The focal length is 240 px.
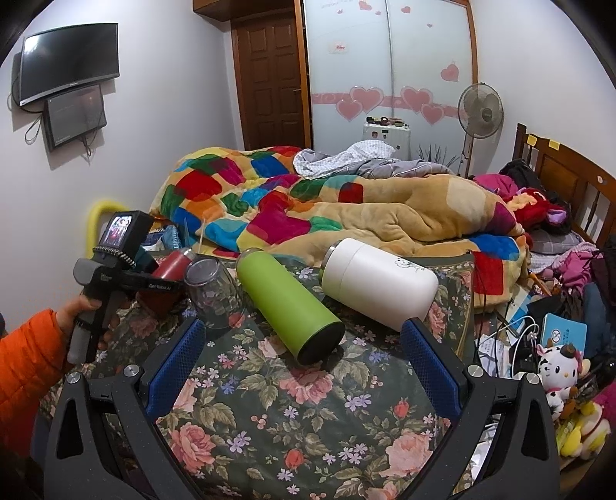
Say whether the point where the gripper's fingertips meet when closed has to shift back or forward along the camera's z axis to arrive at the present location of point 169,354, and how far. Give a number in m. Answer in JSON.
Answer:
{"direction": "back", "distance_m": 0.047}

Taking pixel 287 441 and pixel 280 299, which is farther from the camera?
pixel 280 299

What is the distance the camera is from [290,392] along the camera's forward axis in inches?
9.37

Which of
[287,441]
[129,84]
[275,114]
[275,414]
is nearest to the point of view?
[287,441]

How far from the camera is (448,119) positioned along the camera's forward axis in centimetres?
154.2

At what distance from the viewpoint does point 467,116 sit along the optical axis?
1.120m

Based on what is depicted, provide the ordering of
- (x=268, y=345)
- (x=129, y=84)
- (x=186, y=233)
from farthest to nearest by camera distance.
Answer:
(x=129, y=84), (x=186, y=233), (x=268, y=345)

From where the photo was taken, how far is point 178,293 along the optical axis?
35.2 centimetres

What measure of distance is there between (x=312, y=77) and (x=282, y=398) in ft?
7.236

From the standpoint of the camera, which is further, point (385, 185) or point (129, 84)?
point (129, 84)

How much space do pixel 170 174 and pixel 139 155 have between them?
817mm

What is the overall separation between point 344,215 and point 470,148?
1622 mm

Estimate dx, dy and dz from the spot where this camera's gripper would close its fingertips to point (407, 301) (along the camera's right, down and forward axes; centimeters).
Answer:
(11.4, 1.4, 10.6)

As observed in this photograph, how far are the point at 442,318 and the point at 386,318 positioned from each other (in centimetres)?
14.6

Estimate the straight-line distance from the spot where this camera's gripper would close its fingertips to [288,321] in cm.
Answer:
12.9

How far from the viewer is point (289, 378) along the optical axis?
252 millimetres

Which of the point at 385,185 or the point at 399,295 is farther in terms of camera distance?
the point at 385,185

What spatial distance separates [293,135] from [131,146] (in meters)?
1.842

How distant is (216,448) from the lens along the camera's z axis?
183mm

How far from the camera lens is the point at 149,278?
0.248 metres

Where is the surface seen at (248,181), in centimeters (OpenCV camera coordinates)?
(-21.3, -29.9, 93.5)

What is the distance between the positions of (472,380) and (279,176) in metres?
0.921

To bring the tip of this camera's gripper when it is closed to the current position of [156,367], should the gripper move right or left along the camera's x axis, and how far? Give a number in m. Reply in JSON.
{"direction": "left", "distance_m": 0.057}

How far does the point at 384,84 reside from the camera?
153.8 cm

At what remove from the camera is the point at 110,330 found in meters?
0.221

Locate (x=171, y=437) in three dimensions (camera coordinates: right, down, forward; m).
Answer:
(-0.152, 0.216, 0.187)

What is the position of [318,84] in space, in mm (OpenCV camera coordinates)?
(161, -1466, 1676)
